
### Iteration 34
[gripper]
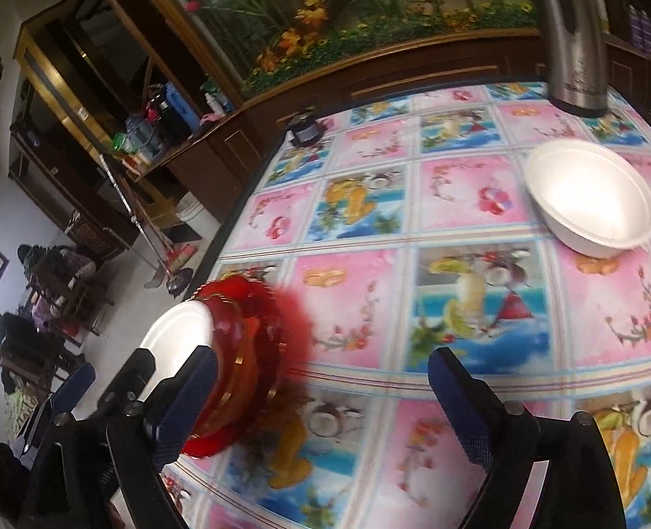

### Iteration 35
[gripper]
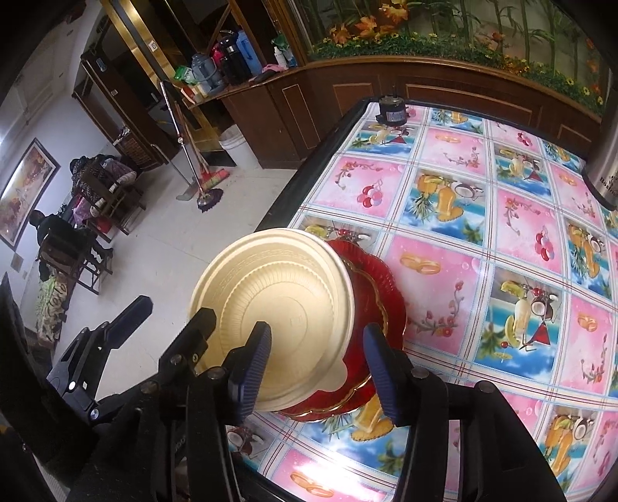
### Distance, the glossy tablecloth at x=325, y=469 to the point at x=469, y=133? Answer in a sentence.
distance from the glossy tablecloth at x=325, y=469 to the point at x=469, y=133 is roughly 61.4 centimeters

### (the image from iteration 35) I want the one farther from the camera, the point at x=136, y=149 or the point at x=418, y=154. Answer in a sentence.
Ranking the point at x=136, y=149 and the point at x=418, y=154 by depth, the farther comes out as the point at x=136, y=149.

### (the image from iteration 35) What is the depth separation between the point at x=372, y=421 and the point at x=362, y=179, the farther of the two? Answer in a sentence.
Along the optical axis, the point at x=362, y=179 is offset behind the point at x=372, y=421 by 16.7 centimeters.

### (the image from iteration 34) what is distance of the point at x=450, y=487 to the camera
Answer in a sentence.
From where the picture was taken, the point at x=450, y=487 is about 14.1 centimeters away.

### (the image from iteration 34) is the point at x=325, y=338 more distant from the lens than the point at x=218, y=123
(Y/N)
N

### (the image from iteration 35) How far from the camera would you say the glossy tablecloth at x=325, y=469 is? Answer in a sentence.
The range from the camera to the glossy tablecloth at x=325, y=469 is 18.8 centimeters.

